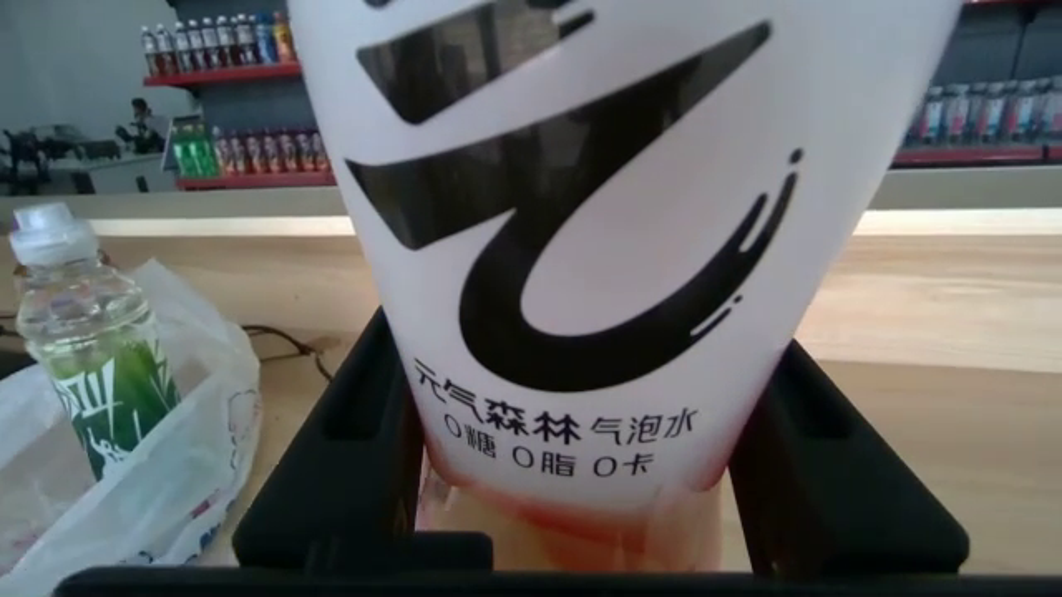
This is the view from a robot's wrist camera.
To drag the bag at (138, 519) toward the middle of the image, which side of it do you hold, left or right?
right
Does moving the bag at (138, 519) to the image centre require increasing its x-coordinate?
yes
